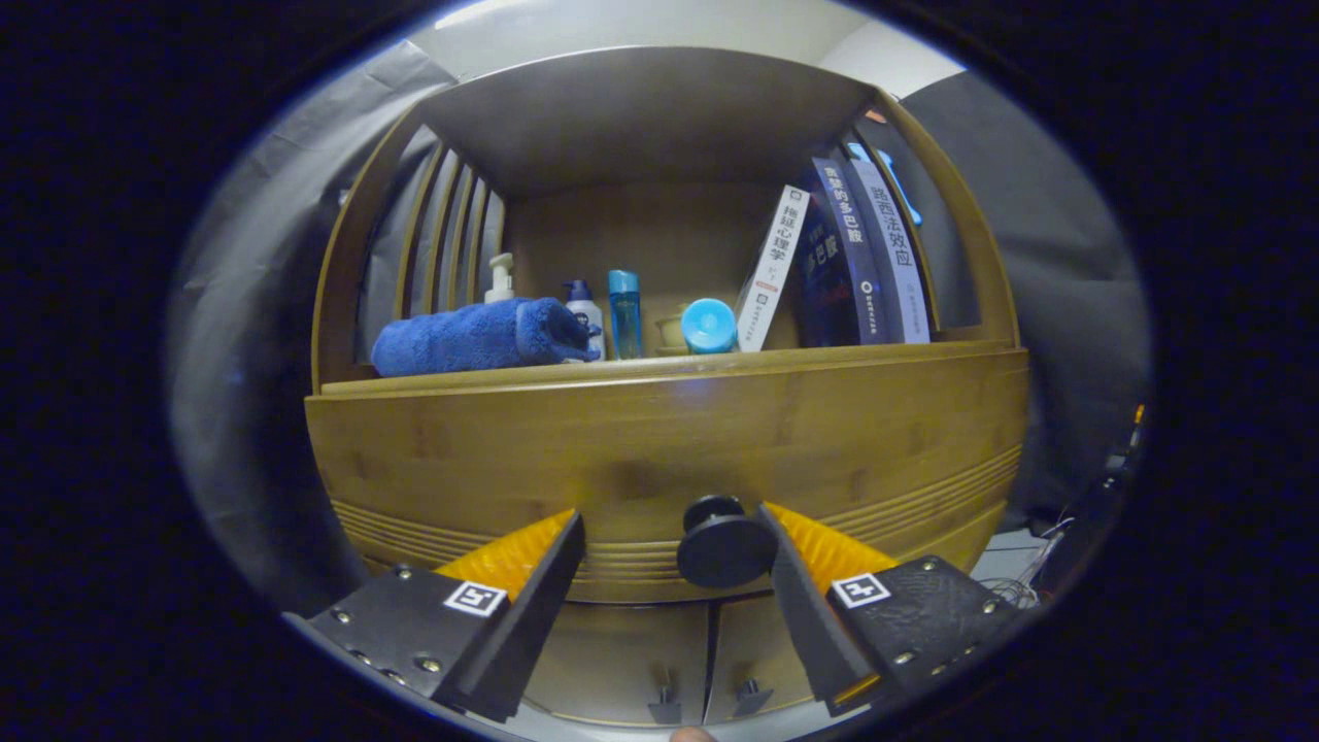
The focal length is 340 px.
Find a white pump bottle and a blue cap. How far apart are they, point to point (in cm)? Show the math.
White pump bottle: pixel (500, 278), depth ≈ 39.7 cm
Blue cap: pixel (709, 326), depth ≈ 19.5 cm
Offset across the image ≈ 27.8 cm
Depth offset = 39.7 − 19.5 = 20.2 cm
Distance = √(offset across the image² + depth offset²) = √(27.8² + 20.2²) = 34.4 cm
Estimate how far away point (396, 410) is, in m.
0.141
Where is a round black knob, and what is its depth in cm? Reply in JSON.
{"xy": [724, 546], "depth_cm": 11.5}
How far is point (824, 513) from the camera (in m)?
0.158
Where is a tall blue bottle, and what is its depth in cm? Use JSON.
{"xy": [624, 312], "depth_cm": 42.6}
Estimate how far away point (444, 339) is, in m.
0.203
